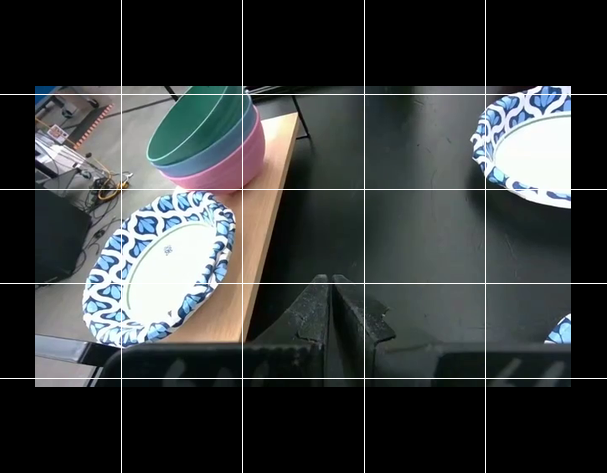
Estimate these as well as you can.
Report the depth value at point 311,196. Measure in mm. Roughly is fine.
Approximately 394mm.
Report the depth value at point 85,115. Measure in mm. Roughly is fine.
Looks like 3978mm.
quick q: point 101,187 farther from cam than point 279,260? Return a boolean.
True
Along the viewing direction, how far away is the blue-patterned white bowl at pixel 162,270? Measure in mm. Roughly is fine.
Maybe 343mm.
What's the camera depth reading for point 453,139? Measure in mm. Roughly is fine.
Estimated at 363mm.
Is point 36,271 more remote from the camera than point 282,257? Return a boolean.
True
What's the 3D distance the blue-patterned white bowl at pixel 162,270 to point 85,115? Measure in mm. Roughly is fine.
Straight line: 5128mm.
